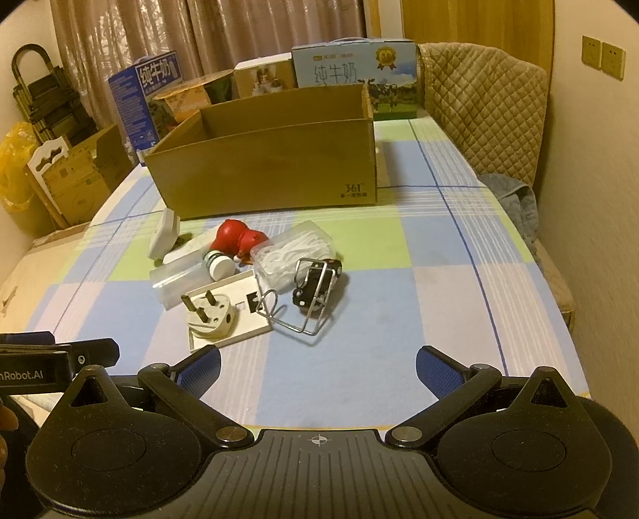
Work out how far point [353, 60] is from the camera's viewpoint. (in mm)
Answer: 511 mm
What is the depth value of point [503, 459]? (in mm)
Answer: 43 mm
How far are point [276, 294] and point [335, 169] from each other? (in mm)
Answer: 178 mm
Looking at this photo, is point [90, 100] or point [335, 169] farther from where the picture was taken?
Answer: point [90, 100]
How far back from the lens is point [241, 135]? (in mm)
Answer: 335 mm
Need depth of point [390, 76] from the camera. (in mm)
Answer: 538 mm
